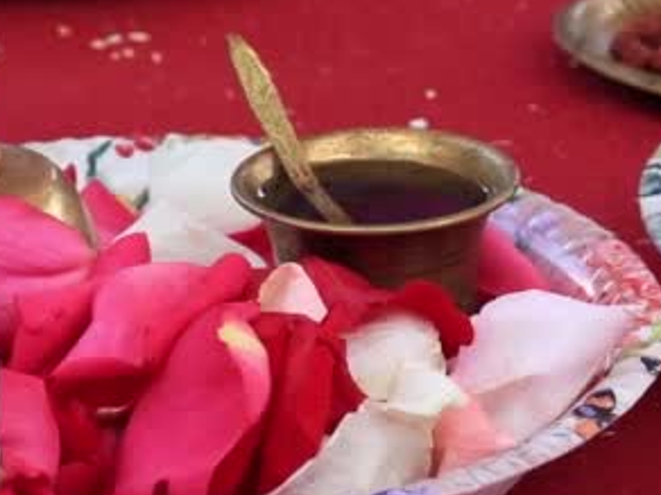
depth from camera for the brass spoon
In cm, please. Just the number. 55
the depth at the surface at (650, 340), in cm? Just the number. 53
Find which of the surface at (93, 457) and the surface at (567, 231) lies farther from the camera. surface at (567, 231)
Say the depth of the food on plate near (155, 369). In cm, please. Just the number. 50
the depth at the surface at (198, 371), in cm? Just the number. 50
